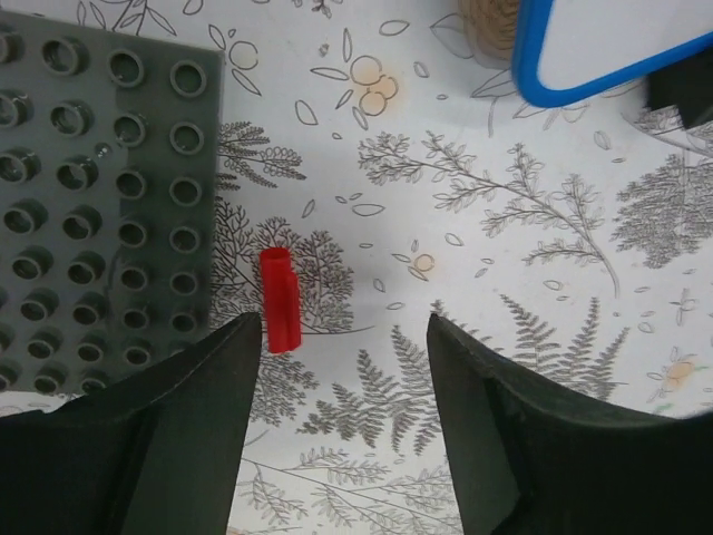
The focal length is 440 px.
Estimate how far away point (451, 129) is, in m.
0.146
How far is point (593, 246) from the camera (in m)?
0.176
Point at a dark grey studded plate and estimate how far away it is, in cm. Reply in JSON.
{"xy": [100, 201], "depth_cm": 13.6}
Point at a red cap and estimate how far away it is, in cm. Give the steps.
Pixel: (280, 299)
Edges: (263, 301), (300, 298)
Apparent size = √((300 − 263)² + (301 − 298)²) = 37 px
Physical size ≈ 1.3 cm
Distance = focal length × physical size / apparent size = 440 × 1.3 / 37 = 15.5 cm
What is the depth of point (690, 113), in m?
0.133
